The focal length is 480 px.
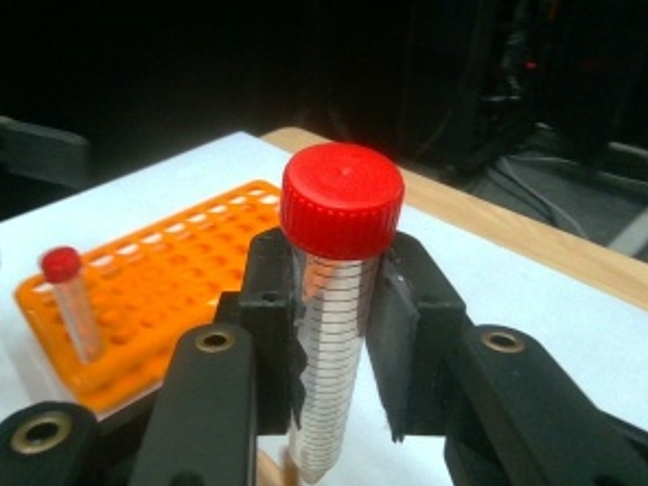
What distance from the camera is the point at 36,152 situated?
0.721ft

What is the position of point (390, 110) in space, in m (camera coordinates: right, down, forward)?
(0.220, -0.445, 1.623)

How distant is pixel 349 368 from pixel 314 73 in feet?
5.377

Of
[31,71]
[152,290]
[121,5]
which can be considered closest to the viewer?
[152,290]

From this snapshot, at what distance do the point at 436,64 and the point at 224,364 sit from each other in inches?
61.69

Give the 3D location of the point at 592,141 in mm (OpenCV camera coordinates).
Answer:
(878, -335, 1639)

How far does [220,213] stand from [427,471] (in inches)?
10.37

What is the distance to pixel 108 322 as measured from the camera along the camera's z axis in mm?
313

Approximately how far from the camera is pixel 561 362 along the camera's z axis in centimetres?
35.4

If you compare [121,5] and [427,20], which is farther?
[427,20]

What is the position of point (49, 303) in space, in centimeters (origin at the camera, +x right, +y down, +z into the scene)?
(-20.1, 4.4, 32.9)

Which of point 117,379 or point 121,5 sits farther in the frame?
point 121,5

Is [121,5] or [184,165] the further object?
[121,5]

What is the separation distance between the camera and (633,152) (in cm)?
197.5

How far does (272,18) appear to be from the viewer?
1.473m

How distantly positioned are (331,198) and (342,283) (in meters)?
0.017

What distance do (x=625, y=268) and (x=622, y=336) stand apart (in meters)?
0.121

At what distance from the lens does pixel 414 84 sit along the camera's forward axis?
5.067 feet

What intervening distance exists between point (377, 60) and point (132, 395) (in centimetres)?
145.4

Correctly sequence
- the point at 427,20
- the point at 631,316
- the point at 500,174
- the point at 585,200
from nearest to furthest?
1. the point at 631,316
2. the point at 427,20
3. the point at 585,200
4. the point at 500,174

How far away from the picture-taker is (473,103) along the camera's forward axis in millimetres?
1569

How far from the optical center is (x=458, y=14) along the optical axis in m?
1.376

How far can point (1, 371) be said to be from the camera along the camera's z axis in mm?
333
